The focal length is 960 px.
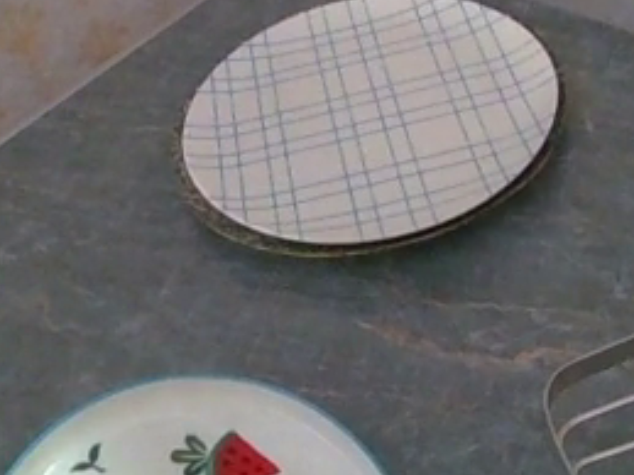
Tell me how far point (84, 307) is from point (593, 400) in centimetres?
31.6

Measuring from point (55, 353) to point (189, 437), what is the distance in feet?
0.462

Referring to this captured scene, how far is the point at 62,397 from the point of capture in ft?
1.860

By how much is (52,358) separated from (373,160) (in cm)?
23.7

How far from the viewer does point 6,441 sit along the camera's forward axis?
55.4 cm

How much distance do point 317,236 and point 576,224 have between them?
0.514 ft

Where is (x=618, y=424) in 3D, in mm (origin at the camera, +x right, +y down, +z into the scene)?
(151, 94, 488)

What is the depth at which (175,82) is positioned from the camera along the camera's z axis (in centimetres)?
76.3

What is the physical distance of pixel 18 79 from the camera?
827 millimetres

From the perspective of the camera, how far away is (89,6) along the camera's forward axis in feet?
2.778

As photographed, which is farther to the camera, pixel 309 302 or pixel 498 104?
pixel 498 104

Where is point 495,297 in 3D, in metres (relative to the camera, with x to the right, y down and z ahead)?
(0.103, 0.034, 0.557)

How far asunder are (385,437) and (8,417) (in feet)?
0.739

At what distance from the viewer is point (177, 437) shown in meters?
0.494

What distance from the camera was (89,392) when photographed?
0.566 metres

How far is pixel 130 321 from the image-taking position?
1.961 feet

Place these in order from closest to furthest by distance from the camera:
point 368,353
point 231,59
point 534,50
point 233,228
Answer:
point 368,353 < point 233,228 < point 534,50 < point 231,59

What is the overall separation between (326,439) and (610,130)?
0.292 meters

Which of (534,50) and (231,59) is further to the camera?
(231,59)

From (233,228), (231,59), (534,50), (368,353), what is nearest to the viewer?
(368,353)

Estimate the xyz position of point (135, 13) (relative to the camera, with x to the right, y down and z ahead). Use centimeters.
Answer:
(-17.0, -21.0, 88.6)

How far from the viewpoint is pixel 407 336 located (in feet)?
1.804

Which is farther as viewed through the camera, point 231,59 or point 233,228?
point 231,59
